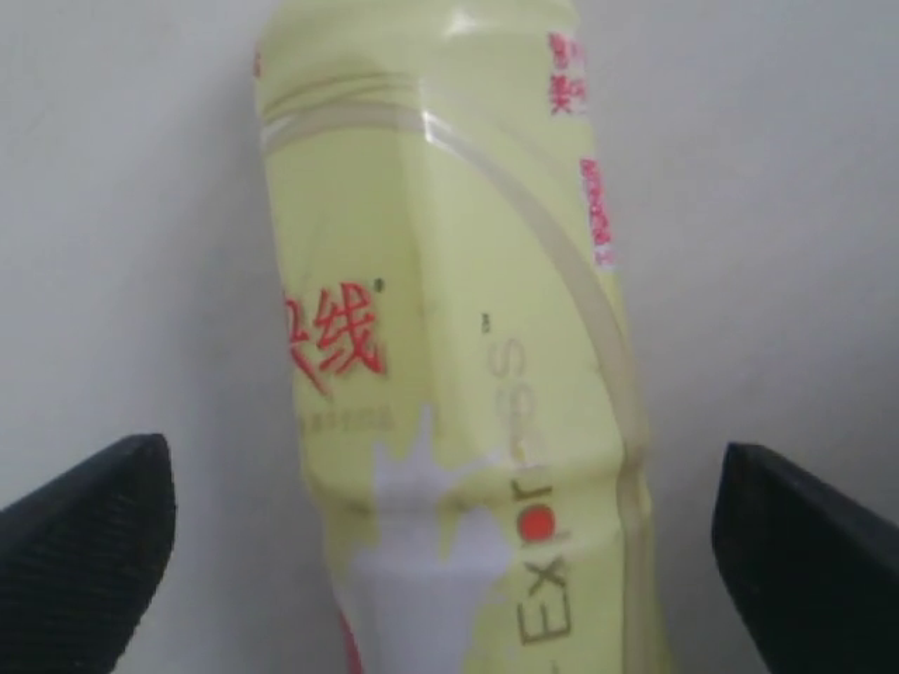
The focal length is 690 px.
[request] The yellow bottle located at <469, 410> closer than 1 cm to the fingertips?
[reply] no
